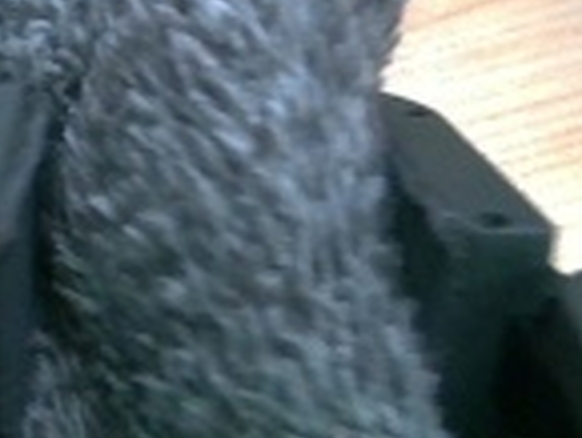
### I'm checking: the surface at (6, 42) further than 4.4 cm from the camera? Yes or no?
yes

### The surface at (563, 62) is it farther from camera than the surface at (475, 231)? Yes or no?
yes

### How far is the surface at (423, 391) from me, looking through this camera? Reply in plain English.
It's about 7.8 cm away.

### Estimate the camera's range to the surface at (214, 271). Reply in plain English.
Close to 7.7 cm.

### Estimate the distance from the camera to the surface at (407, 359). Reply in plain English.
It's roughly 7.9 cm from the lens.

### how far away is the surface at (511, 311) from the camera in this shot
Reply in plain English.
Around 8.0 cm.

